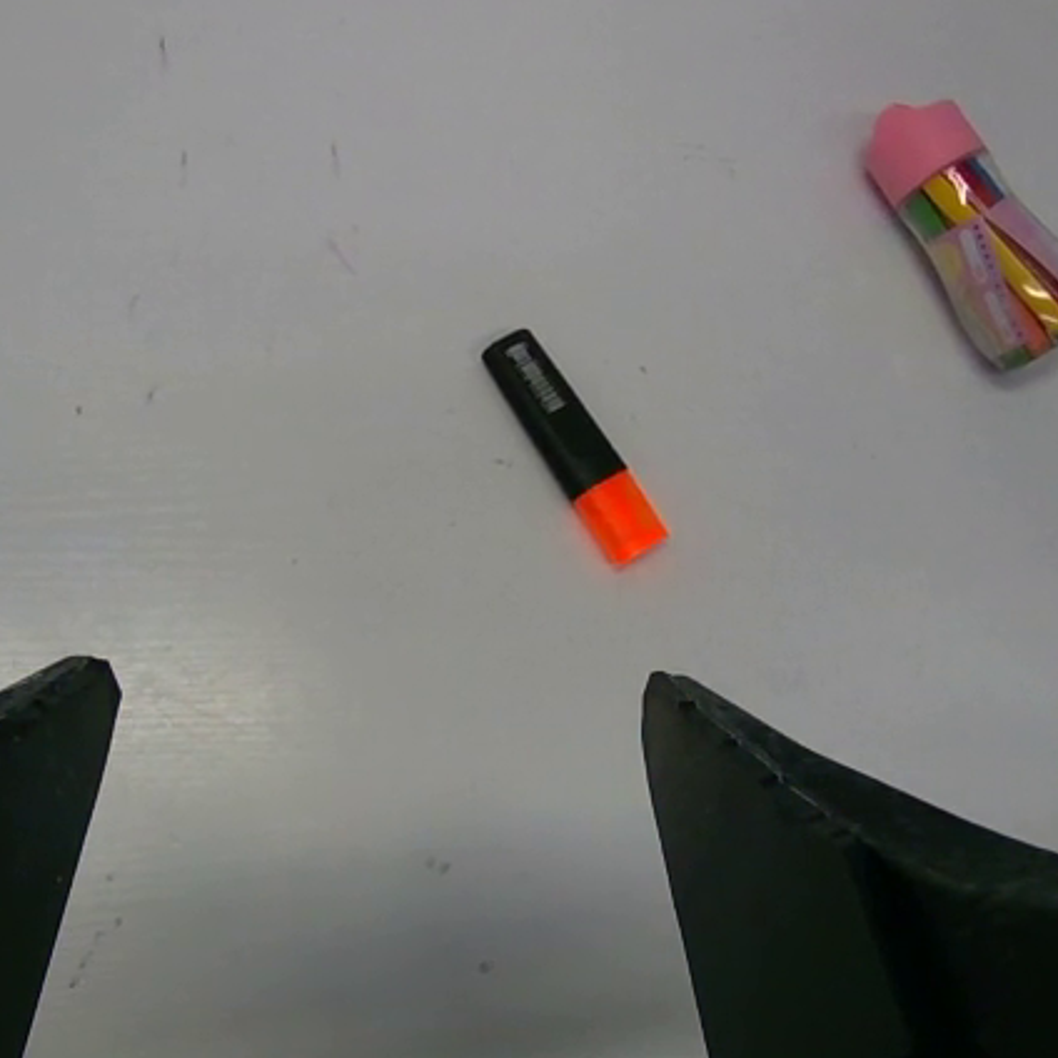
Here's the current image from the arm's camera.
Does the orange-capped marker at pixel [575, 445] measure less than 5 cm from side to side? yes
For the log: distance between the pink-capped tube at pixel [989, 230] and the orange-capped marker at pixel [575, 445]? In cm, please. Somewhere around 20.7 cm.
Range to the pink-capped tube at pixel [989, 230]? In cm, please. Roughly 41.5 cm from the viewpoint.
